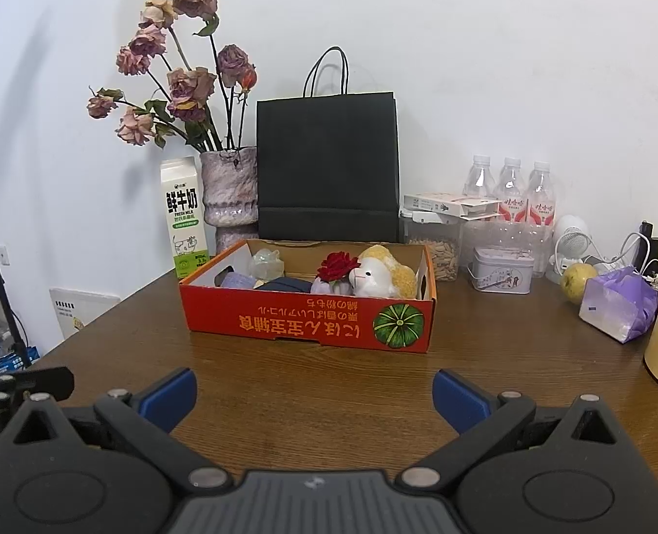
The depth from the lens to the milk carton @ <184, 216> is 65.0 cm.
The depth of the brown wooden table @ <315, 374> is 38.4 cm.
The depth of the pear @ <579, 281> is 48.8 cm.
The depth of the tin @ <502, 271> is 56.0 cm.
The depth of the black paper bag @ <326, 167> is 60.8 cm.
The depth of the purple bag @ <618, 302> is 39.4 cm.
